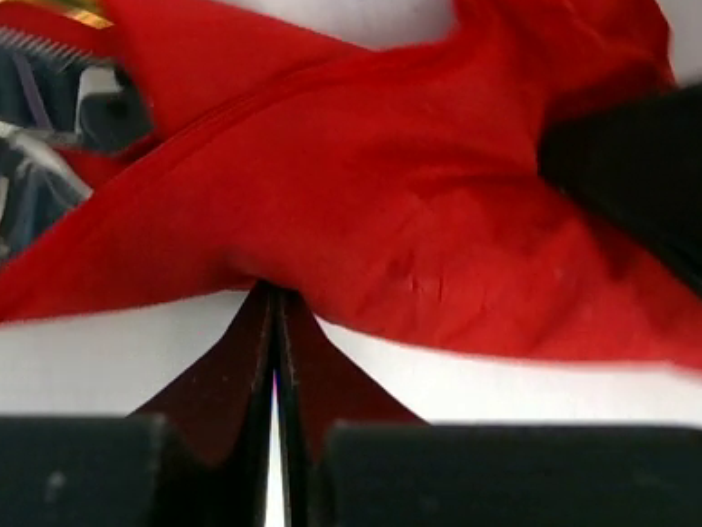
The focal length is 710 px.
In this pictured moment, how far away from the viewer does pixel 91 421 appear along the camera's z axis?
0.035 metres

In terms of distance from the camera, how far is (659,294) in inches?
6.15

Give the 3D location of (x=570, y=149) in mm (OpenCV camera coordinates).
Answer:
(44, -23, 145)

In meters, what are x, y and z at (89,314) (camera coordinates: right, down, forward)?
(-0.050, 0.010, 0.131)

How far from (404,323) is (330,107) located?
0.149 ft

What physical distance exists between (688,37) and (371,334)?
9.8 cm

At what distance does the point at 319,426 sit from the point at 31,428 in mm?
48

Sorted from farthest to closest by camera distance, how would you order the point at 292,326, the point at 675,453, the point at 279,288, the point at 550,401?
the point at 550,401 → the point at 279,288 → the point at 292,326 → the point at 675,453

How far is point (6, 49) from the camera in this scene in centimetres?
11.6

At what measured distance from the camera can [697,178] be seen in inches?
5.00

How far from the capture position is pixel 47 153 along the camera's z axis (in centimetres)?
12.3

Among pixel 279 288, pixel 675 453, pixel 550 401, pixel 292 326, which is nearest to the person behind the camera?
pixel 675 453

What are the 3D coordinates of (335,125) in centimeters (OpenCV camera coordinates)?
(-0.3, -2.6, 13.2)

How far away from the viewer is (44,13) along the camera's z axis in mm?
116

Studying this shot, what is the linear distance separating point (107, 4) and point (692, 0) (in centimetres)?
12.5

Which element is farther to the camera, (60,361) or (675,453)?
(60,361)

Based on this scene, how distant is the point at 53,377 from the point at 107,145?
0.051m

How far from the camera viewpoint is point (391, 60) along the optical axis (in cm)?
13.5

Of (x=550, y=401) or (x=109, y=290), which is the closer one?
(x=109, y=290)

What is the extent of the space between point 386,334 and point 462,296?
0.017 m

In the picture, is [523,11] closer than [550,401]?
Yes

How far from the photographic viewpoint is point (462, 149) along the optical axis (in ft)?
0.463

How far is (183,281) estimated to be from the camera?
0.133 m
